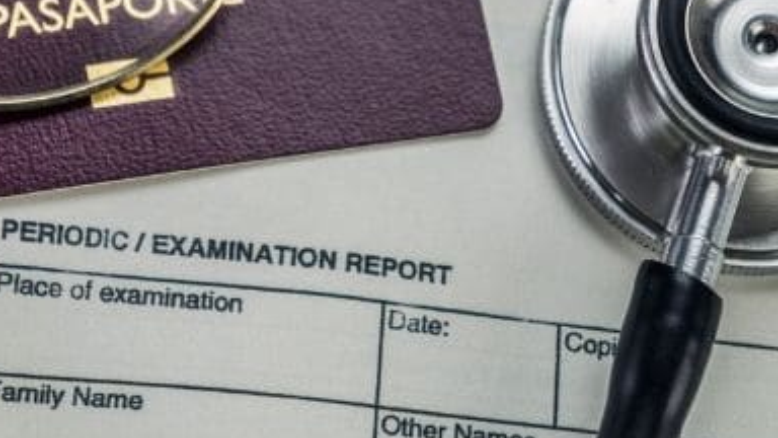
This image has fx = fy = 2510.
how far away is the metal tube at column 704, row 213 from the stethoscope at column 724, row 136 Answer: 9 millimetres
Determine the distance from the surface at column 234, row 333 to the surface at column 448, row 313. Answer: 25 millimetres
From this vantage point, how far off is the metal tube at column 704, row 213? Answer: 288 millimetres
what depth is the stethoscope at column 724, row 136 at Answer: 285 millimetres
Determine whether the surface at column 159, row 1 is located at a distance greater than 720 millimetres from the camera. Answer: no
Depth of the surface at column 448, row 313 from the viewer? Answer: 296 millimetres
